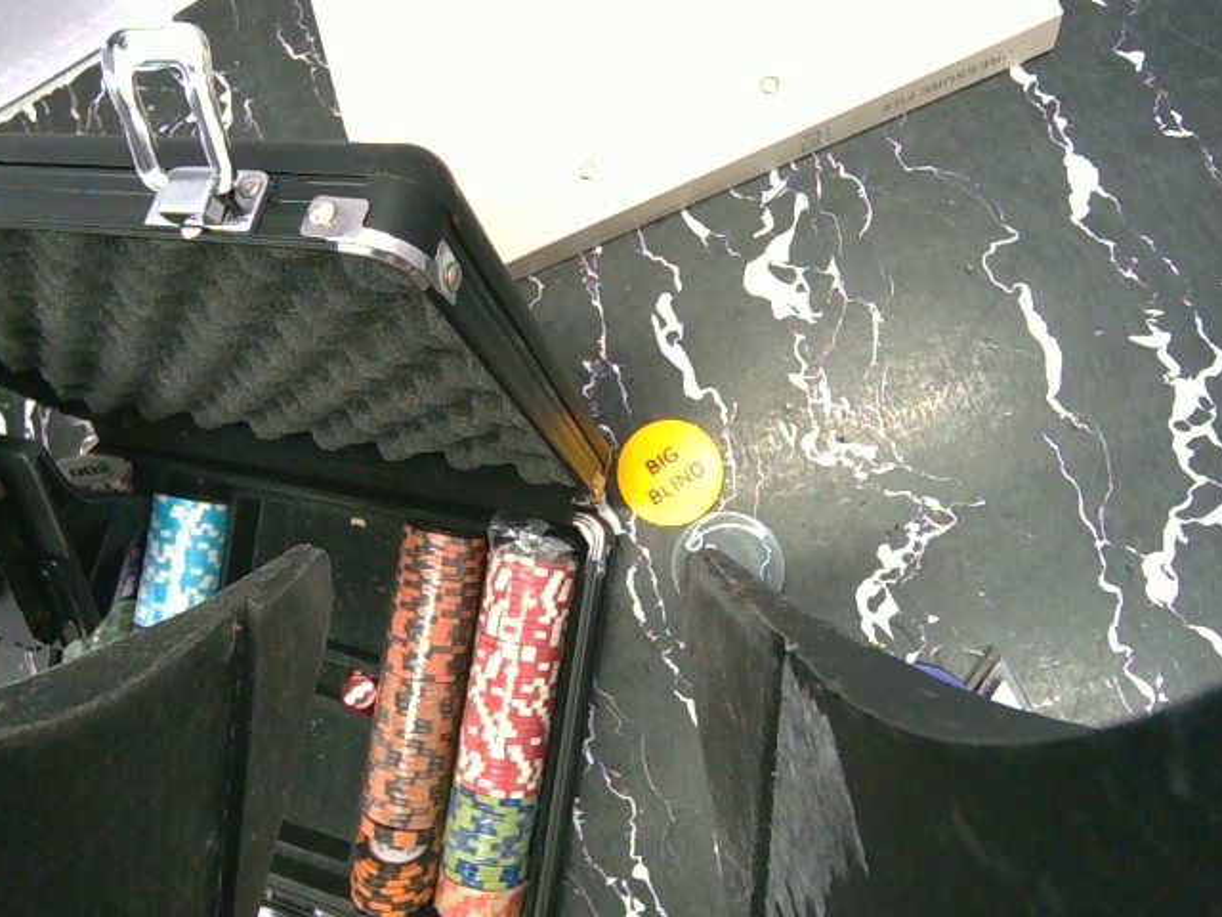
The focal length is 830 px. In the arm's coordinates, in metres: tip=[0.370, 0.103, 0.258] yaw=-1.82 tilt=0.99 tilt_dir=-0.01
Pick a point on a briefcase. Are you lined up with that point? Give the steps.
Briefcase: pixel (247, 300)
Spot straight below the gripper: (701, 542)
Offset right in the picture ≈ -0.106 m
Offset up in the picture ≈ 0.074 m
Picture right, in the arm's axes = (cos(yaw), sin(yaw)) = (cos(-1.82), sin(-1.82)) = (-0.247, -0.969)
Picture up, in the arm's axes = (-sin(yaw), cos(yaw)) = (0.969, -0.247)
Move = offset right × picture right + offset up × picture up = -0.106 × (-0.247, -0.969) + 0.074 × (0.969, -0.247) = (0.098, 0.084) m
New position = tip + move = (0.370, 0.103) + (0.098, 0.084) = (0.468, 0.187) m
Length of the move = √(0.098² + 0.084²) = 0.129 m
Lined up (within 0.02 m)? 0.129 ≥ 0.02, so no
